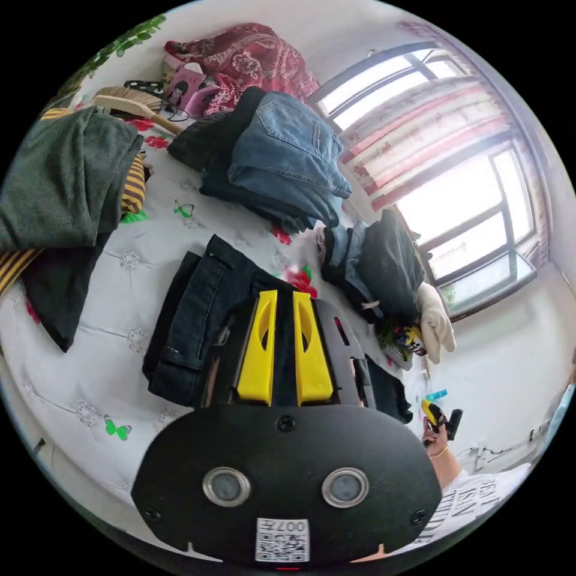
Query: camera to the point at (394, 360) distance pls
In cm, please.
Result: 78.7 cm.
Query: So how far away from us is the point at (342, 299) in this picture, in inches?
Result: 24.5 in, roughly.
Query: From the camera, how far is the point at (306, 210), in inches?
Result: About 15.7 in.
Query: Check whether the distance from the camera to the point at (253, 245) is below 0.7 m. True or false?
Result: true
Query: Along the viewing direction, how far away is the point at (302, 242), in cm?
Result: About 58.3 cm from the camera.
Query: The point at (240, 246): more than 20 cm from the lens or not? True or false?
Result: true
